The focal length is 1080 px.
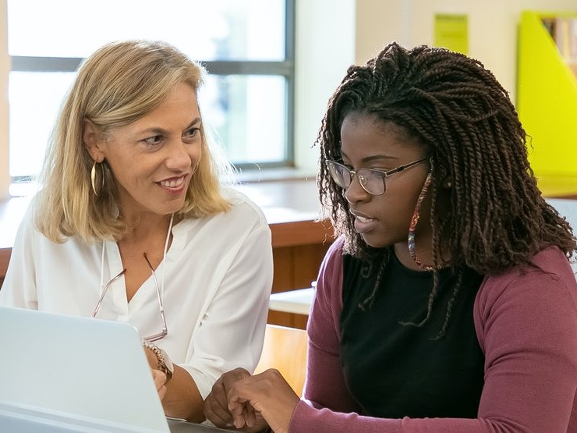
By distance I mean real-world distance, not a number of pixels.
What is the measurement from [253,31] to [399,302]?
365 centimetres

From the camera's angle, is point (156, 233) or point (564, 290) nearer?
point (564, 290)

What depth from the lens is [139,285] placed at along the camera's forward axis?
5.84 ft

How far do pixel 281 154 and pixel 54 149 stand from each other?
131 inches

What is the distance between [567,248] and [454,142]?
0.62 ft

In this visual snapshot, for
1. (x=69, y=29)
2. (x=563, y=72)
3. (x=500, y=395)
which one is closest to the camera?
(x=500, y=395)

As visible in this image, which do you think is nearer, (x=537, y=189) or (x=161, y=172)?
(x=537, y=189)

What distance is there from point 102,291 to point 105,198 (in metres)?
0.19

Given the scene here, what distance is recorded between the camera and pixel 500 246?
130 centimetres

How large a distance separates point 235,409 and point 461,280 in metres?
0.33

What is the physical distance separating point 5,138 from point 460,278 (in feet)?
8.61

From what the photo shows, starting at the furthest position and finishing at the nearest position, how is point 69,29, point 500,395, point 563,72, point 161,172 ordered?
1. point 563,72
2. point 69,29
3. point 161,172
4. point 500,395

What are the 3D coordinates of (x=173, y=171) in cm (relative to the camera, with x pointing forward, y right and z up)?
(173, -18, 7)

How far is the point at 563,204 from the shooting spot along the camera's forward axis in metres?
2.95

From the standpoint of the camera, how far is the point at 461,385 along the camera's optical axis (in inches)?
52.8

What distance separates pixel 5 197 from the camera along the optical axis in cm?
372

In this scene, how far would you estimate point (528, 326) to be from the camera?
123cm

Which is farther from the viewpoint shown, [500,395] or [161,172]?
[161,172]

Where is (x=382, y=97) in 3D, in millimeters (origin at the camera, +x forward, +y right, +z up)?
(1349, 117, 148)

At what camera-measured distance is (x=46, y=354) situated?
1.14m

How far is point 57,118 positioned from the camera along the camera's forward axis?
5.98 ft

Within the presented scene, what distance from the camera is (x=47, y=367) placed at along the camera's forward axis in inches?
45.3

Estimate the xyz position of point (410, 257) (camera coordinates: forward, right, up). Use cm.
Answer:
(142, 16, -5)
